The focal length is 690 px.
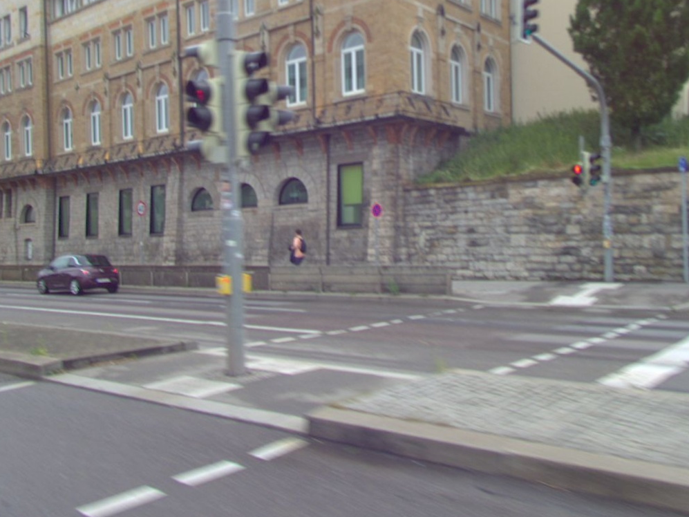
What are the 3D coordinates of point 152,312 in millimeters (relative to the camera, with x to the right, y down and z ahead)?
(-4789, 1316, 16916)

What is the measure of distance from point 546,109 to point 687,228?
14144mm

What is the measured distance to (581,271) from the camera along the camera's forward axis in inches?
798

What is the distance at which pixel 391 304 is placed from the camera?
715 inches

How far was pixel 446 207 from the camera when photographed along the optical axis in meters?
22.9

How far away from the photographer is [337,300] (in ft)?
63.7

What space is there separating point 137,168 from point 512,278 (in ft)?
63.7

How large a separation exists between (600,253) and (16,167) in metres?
33.7

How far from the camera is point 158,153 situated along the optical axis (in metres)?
32.0

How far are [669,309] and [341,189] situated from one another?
12709mm

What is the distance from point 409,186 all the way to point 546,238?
505cm

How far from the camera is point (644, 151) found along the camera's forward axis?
21.0 metres

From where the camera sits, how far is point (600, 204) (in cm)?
1989

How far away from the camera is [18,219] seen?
1551 inches

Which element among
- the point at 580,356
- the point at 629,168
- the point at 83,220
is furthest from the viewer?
the point at 83,220

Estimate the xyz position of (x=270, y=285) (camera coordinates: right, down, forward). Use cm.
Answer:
(-239, 86, 2217)

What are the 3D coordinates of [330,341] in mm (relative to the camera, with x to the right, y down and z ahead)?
(-228, 1256, 10795)

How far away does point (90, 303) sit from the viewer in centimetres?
2053

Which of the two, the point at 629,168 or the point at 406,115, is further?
the point at 406,115

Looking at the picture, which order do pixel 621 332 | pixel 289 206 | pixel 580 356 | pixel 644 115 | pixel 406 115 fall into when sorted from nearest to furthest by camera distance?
pixel 580 356
pixel 621 332
pixel 644 115
pixel 406 115
pixel 289 206

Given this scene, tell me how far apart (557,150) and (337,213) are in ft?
25.8
